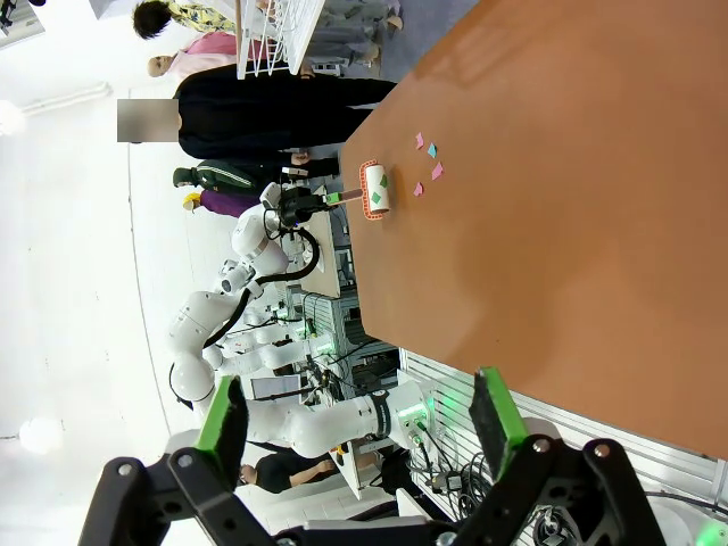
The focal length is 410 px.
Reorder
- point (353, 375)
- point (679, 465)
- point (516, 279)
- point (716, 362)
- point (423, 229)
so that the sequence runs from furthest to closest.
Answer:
1. point (353, 375)
2. point (423, 229)
3. point (516, 279)
4. point (679, 465)
5. point (716, 362)

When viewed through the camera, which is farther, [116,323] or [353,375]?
[116,323]

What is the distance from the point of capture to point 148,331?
3.093 metres

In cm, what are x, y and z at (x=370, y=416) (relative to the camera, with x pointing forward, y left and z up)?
(105.7, -1.5, -36.1)

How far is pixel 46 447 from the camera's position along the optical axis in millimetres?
2719

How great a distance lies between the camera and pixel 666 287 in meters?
0.336

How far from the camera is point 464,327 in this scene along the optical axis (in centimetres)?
75.2

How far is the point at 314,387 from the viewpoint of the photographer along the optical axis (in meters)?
2.386

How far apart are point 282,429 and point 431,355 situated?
40.7 centimetres

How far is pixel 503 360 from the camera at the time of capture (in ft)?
2.101

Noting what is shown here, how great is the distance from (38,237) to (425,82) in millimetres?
3597

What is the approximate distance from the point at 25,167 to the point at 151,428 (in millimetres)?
2638

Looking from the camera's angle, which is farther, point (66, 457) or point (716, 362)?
point (66, 457)

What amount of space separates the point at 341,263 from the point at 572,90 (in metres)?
1.731

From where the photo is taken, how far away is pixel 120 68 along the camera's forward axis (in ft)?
9.104

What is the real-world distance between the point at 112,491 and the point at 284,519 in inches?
130.48

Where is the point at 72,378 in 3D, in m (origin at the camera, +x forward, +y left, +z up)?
(2.851, 2.521, -0.837)

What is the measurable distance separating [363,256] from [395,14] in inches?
72.26

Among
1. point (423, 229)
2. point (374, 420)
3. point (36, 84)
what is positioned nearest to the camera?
point (423, 229)

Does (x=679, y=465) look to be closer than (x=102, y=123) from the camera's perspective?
Yes

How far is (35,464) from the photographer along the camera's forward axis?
2665 mm

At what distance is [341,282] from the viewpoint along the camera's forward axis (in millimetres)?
2034

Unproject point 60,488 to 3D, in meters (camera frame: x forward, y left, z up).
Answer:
(2.731, 2.840, -1.939)
